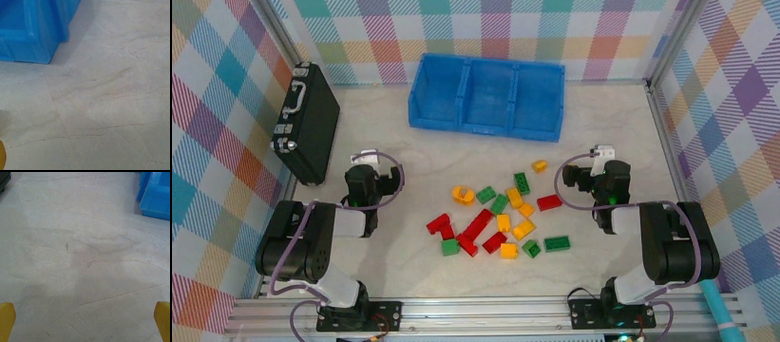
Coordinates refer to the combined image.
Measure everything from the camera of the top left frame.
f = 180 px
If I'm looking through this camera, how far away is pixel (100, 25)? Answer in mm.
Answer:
260
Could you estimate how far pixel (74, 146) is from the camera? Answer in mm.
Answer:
159
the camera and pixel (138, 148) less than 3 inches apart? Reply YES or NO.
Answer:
NO
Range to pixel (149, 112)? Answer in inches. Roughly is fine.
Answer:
7
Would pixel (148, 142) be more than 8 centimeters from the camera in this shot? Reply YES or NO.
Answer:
YES
